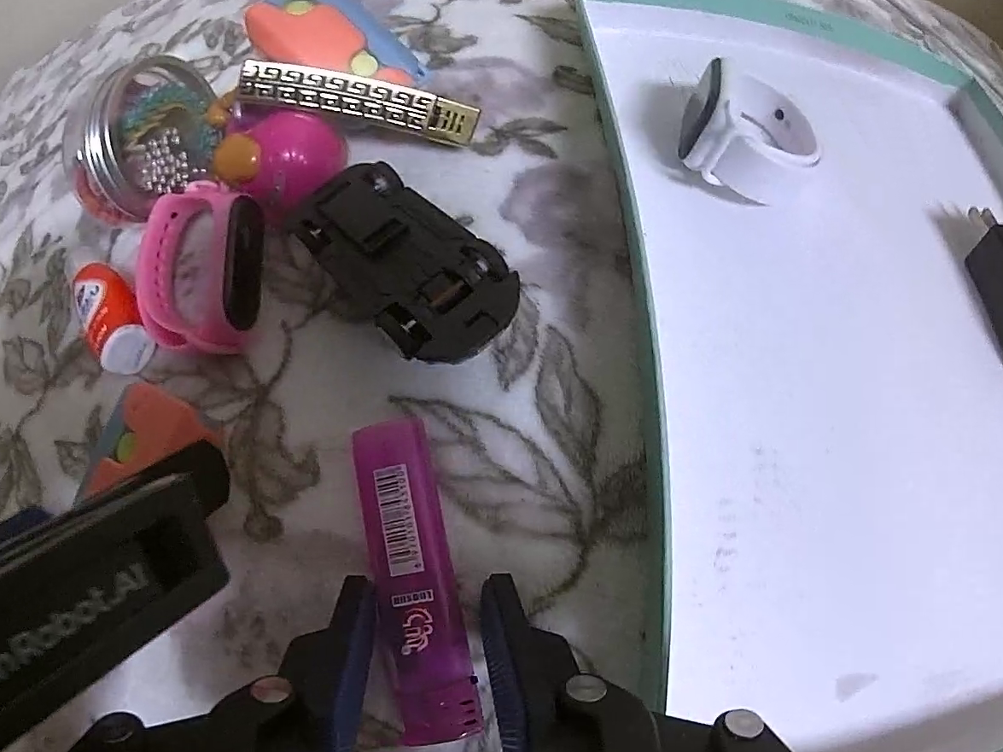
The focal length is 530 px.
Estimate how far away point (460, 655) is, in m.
0.12
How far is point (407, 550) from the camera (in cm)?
12.2
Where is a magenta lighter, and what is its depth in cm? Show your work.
Pixel: (416, 578)
Endpoints: (378, 590), (453, 575)
Size in pixels = √((453 - 378)² + (590 - 575)²) = 76 px
Real size ≈ 1.8 cm
Distance from the camera = focal length · real size / size in pixels = 530 · 1.8 / 76 = 12.6 cm
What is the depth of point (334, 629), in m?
0.10
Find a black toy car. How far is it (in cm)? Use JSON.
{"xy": [408, 262], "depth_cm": 12.7}
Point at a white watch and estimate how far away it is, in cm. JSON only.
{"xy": [749, 134], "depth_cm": 10.6}
